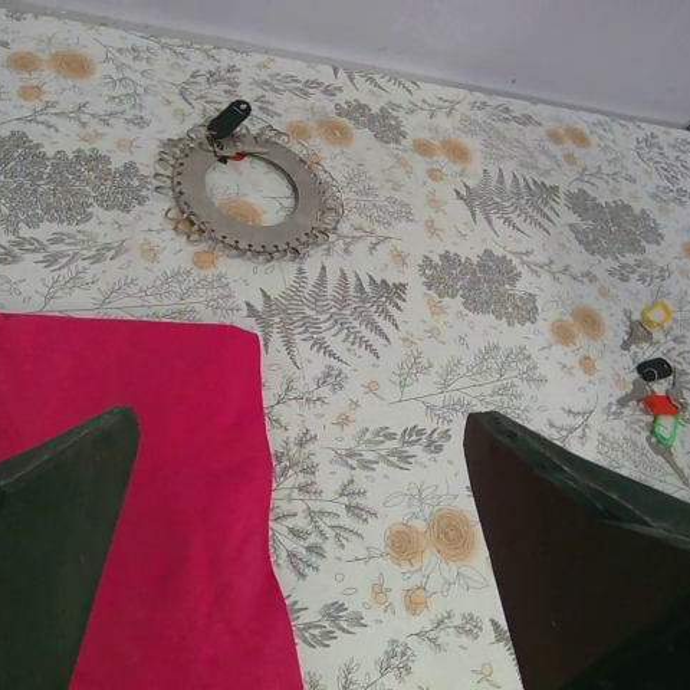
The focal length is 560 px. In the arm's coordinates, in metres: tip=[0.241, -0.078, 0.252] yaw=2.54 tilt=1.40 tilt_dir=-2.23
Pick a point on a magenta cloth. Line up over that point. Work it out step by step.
Magenta cloth: pixel (189, 611)
Where the gripper would land: (193, 559)
Gap right in the picture ≈ 0.000 m
Gap up in the picture ≈ -0.029 m
Picture right, in the arm's axes = (cos(yaw), sin(yaw)) = (cos(2.54), sin(2.54)) = (-0.824, 0.566)
Picture up, in the arm's axes = (-sin(yaw), cos(yaw)) = (-0.566, -0.824)
Move = gap right × picture right + gap up × picture up = 0.000 × (-0.824, 0.566) + (-0.029) × (-0.566, -0.824) = (0.016, 0.024) m
New position = tip + move = (0.241, -0.078) + (0.016, 0.024) = (0.257, -0.054) m
Distance to move = √(0.016² + 0.024²) = 0.029 m
Lined up before moving (within 0.02 m)? 0.029 ≥ 0.02, so no
